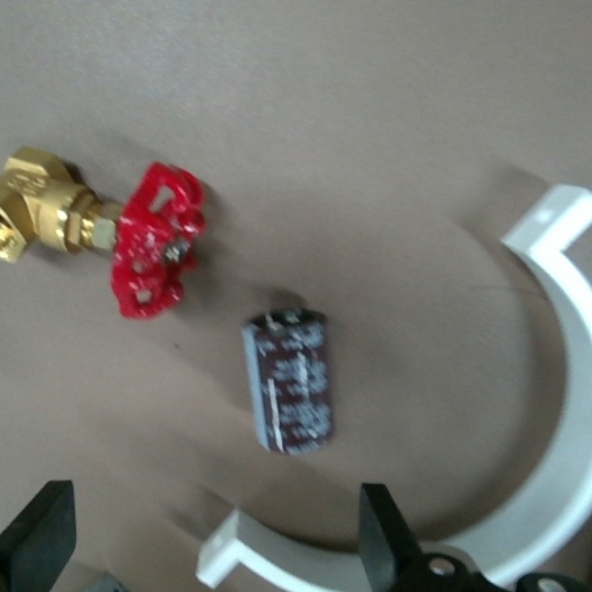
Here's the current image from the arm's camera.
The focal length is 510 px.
<question>To shift a digital zoom from framing the white curved bracket to framing the dark brown electrolytic capacitor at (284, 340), which horizontal direction must the view pan in the image, left or right?
A: right
B: left</question>
<answer>B</answer>
<question>If I tell someone standing where the camera is to look right of the dark brown electrolytic capacitor to find the white curved bracket, is that correct advice?
A: no
B: yes</question>
<answer>B</answer>
